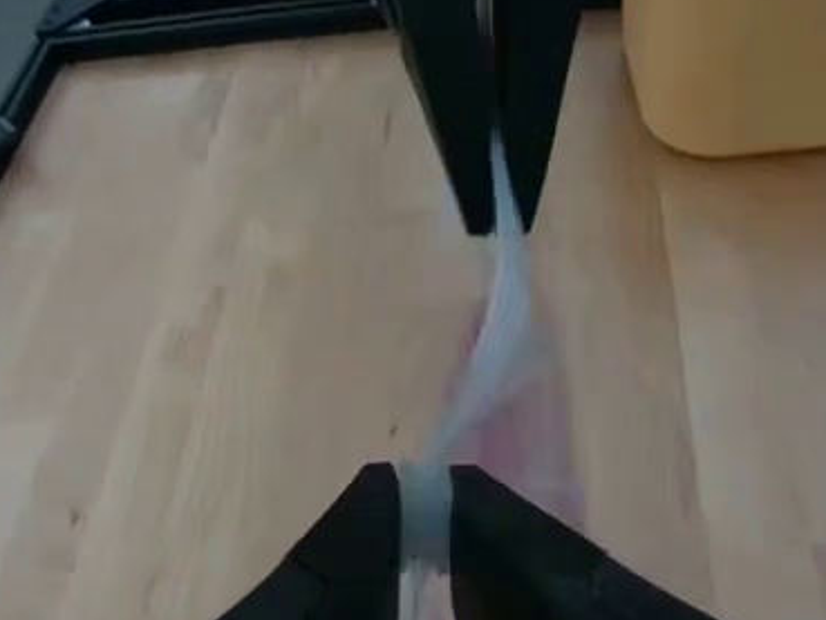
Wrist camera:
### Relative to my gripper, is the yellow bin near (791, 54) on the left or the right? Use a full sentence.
The yellow bin near (791, 54) is positioned to the gripper's right.

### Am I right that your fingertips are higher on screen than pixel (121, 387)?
No.

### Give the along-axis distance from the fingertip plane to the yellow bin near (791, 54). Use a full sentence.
Looking down the gripper's axis, the fingertips are behind the yellow bin near (791, 54) by 0.301 m.

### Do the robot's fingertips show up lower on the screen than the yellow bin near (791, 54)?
Yes.

